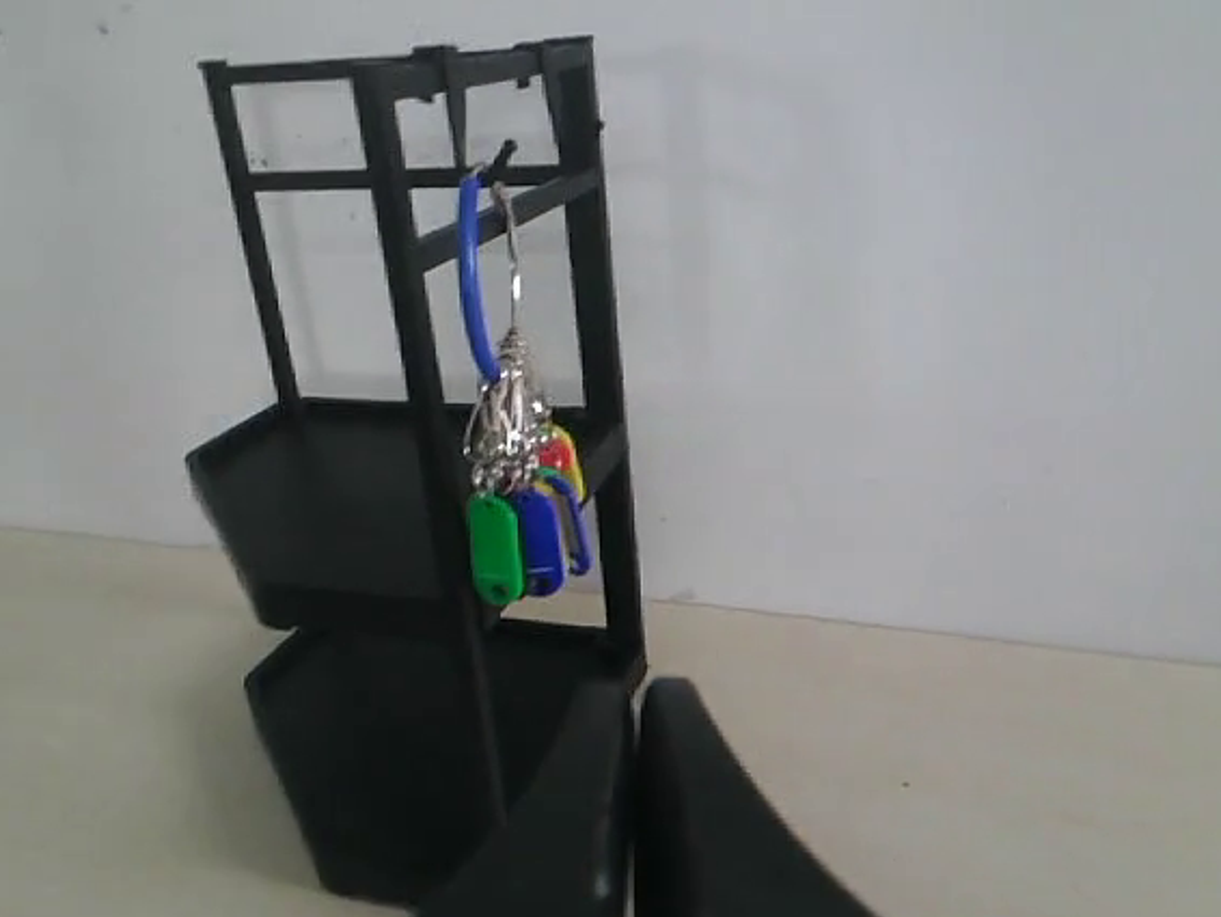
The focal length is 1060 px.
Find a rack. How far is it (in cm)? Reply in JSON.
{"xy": [410, 706], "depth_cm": 65.4}
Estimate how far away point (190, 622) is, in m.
0.804
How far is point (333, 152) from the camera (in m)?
0.720
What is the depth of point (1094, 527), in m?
0.659
